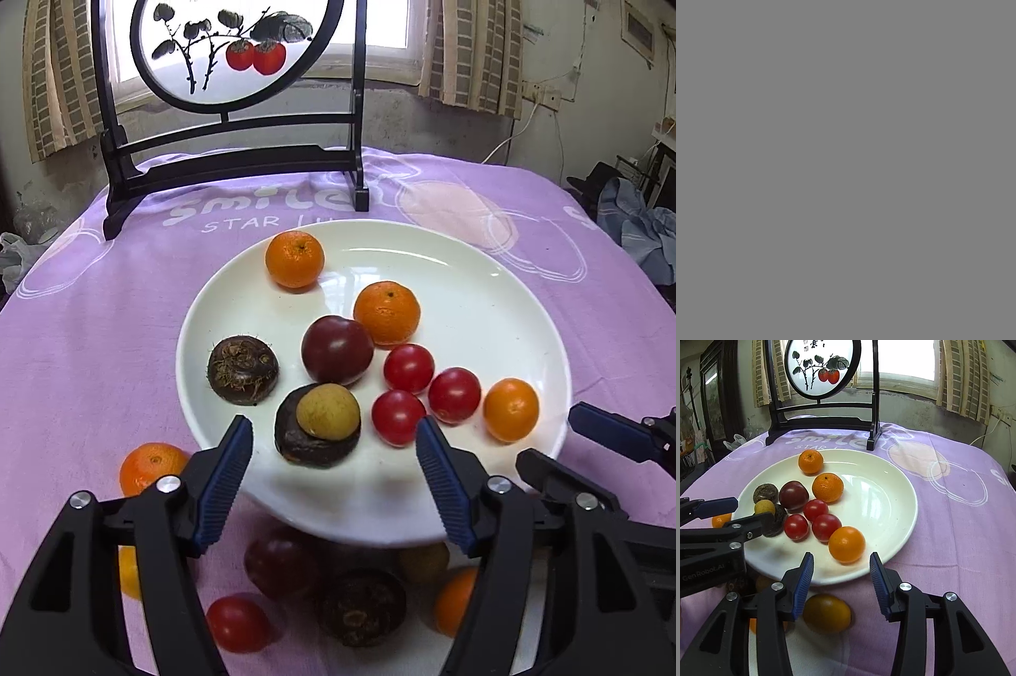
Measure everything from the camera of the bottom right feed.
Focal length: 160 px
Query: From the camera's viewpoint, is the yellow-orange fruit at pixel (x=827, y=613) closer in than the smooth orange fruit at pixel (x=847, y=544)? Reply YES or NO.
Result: YES.
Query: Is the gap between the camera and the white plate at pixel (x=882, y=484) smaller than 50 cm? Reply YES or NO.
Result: YES.
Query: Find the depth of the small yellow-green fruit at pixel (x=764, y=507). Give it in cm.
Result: About 16.1 cm.
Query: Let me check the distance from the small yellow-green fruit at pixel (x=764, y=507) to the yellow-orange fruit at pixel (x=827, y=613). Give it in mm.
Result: About 127 mm.
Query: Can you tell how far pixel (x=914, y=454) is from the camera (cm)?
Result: About 34.1 cm.
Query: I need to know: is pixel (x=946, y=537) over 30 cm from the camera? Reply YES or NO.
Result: NO.
